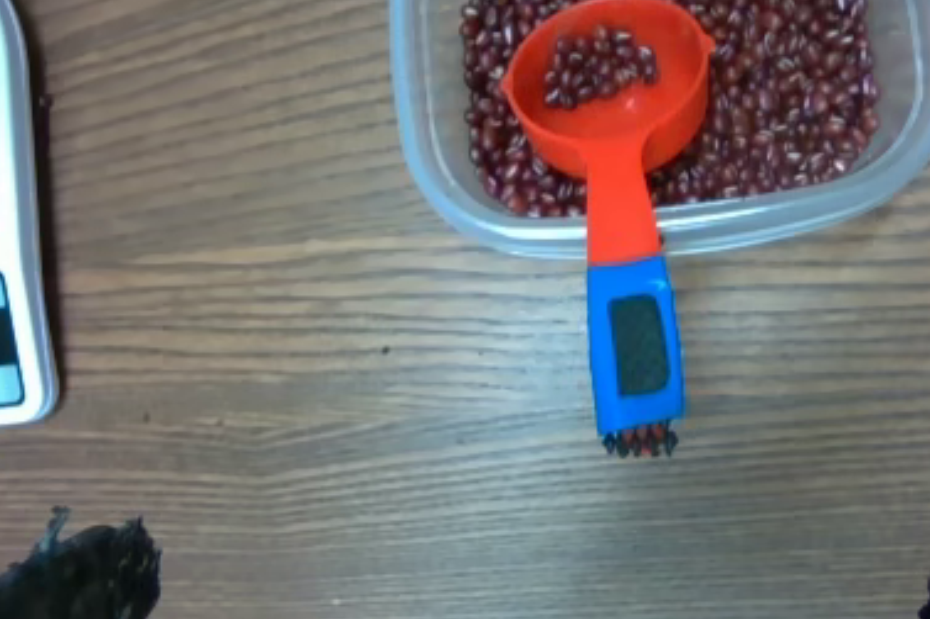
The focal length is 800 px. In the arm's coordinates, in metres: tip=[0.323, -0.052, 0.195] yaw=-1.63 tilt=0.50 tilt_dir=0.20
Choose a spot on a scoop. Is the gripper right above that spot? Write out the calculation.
Scoop: at (632, 366)
Where the gripper would land: (612, 440)
Offset right in the image: about 0.005 m
Offset up in the image: about 0.018 m
Image right, in the arm's axes = (cos(yaw), sin(yaw)) = (cos(-1.63), sin(-1.63)) = (-0.059, -0.998)
Image up, in the arm's axes = (-sin(yaw), cos(yaw)) = (0.998, -0.059)
Move = offset right * image right + offset up * image up = 0.005 * (-0.059, -0.998) + 0.018 * (0.998, -0.059) = (0.018, -0.006) m
New position = tip + move = (0.323, -0.052) + (0.018, -0.006) = (0.341, -0.058) m
Length of the move = sqrt(0.018^2 + (-0.006)^2) = 0.019 m
Lined up (within 0.02 m)? 0.019 < 0.02, so yes
